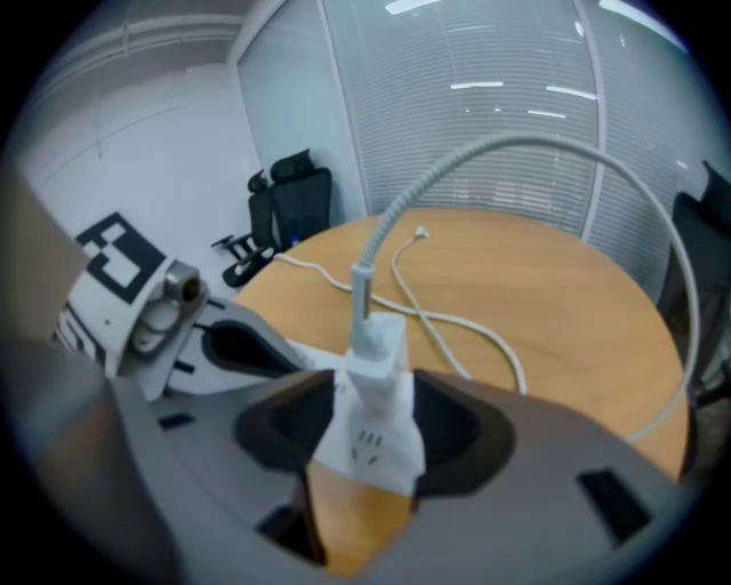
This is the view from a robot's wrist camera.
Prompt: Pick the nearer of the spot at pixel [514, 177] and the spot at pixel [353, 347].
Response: the spot at pixel [353, 347]

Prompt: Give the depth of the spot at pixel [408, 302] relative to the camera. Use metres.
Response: about 0.249 metres

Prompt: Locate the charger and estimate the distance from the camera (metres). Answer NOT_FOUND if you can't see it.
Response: [377, 401], 0.099 metres

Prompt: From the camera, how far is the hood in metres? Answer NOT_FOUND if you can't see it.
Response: NOT_FOUND

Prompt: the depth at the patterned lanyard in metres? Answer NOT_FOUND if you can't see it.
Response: NOT_FOUND

